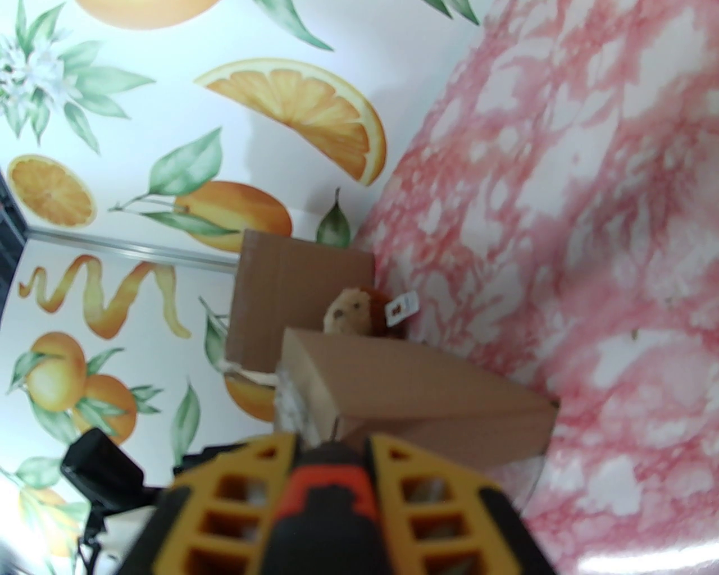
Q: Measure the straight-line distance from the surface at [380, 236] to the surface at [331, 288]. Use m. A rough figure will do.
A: About 0.13m
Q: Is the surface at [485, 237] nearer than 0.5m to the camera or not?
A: Yes
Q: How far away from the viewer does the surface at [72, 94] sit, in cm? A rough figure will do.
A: About 47cm
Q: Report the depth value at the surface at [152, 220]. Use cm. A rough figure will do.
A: About 82cm
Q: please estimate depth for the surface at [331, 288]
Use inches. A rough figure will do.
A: About 24in
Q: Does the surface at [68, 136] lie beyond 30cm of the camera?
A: Yes
